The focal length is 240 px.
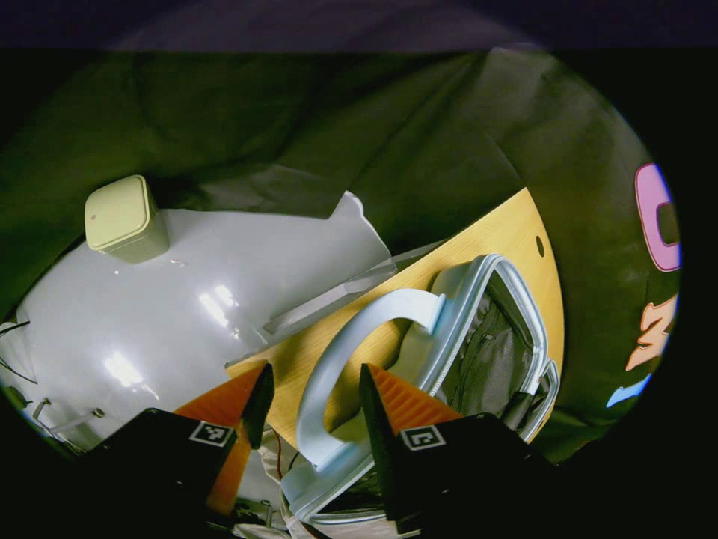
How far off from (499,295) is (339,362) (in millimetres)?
179

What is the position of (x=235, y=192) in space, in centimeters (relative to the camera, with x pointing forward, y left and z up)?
(68.7, 40.2, 30.1)

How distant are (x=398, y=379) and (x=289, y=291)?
2.629 feet

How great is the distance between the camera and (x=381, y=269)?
1095 millimetres

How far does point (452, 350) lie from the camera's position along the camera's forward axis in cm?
13.6

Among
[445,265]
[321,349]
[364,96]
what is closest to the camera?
[321,349]

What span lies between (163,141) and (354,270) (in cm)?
87.8

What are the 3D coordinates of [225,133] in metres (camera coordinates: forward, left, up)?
(0.391, 0.281, 0.351)

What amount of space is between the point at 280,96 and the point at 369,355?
527 millimetres

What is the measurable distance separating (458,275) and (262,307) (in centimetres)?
76.8

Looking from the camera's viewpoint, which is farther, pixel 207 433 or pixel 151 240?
pixel 151 240

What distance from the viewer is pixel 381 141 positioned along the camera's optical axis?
26.39 inches

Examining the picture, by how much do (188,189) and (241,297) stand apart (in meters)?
0.472

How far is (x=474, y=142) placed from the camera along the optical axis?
21.50 inches

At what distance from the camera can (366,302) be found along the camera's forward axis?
0.588 ft

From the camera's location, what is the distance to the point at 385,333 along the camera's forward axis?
178 mm

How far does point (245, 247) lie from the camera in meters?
0.804

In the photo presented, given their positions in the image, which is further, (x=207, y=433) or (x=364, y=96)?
(x=364, y=96)

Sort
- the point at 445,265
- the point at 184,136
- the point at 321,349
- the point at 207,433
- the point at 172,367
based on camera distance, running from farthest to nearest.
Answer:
the point at 172,367 > the point at 184,136 > the point at 445,265 > the point at 321,349 > the point at 207,433

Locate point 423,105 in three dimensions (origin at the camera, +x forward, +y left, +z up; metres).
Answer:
(0.514, -0.209, 0.527)

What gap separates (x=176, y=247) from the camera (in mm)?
665

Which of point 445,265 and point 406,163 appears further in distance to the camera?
point 406,163

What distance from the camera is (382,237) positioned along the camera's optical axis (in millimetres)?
1121
